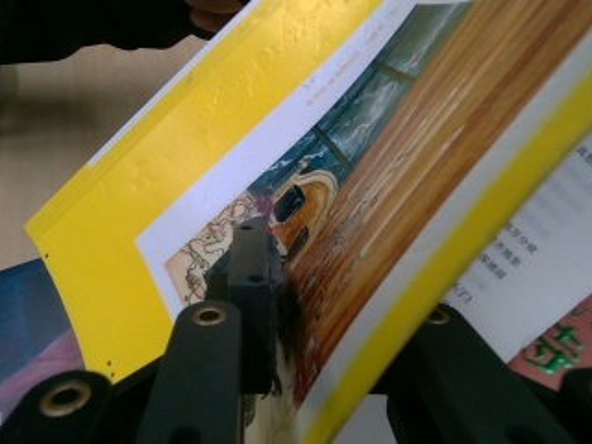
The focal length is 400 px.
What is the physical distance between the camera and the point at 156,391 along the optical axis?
0.051 meters

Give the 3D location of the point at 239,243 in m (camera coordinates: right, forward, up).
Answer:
(-0.013, 0.089, -0.005)

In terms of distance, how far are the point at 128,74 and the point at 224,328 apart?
0.381 m

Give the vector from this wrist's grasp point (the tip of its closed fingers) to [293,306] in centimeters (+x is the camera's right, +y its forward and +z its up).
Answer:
(0.0, -2.8, -1.1)

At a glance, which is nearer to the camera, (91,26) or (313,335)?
(313,335)

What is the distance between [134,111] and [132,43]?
72 millimetres

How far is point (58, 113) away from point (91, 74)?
0.065m

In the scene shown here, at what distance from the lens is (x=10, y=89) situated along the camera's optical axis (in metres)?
0.351

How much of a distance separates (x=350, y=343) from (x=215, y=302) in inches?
0.95

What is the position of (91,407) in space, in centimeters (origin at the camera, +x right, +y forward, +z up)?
(-2.7, 5.0, -2.4)

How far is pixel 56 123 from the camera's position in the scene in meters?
0.322

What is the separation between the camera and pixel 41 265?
17.4 cm

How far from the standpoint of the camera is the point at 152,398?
0.049 meters

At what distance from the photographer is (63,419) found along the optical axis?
0.157 feet

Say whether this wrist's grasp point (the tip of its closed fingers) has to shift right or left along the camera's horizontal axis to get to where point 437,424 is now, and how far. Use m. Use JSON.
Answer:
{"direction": "right", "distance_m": 0.019}

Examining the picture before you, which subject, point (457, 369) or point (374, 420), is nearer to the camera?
point (457, 369)

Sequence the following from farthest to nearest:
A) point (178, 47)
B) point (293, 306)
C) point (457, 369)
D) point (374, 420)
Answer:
point (178, 47), point (374, 420), point (293, 306), point (457, 369)

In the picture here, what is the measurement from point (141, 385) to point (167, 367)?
0.010 meters

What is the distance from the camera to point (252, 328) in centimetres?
7.3

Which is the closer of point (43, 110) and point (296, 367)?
point (296, 367)

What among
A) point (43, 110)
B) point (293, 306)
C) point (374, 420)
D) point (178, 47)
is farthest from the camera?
point (178, 47)

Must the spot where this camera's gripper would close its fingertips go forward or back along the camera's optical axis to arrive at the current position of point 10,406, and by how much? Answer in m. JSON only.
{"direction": "forward", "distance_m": 0.021}

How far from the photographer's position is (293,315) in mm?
84

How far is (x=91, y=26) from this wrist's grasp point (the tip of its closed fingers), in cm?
25.5

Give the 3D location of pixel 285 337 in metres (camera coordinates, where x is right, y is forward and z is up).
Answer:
(-0.002, 0.082, -0.024)

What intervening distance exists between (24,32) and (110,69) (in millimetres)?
118

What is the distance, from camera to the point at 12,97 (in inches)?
13.55
